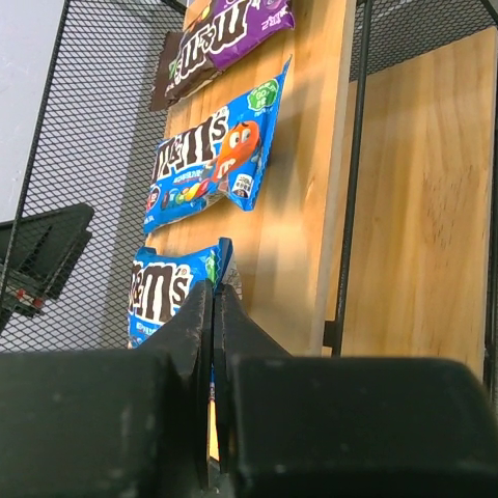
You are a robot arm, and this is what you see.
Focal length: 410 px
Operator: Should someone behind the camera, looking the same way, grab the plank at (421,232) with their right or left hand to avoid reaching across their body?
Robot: right
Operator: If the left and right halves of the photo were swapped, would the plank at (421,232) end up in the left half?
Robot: yes
